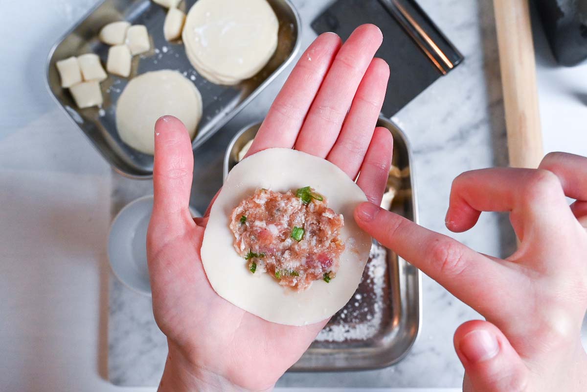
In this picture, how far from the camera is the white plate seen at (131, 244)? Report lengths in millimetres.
406 mm

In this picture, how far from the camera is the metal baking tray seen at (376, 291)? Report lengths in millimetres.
421 mm

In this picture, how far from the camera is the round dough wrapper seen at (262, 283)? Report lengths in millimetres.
337 mm

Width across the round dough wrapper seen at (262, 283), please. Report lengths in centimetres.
10.0 cm

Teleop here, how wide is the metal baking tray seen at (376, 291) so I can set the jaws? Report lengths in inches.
6.4 in

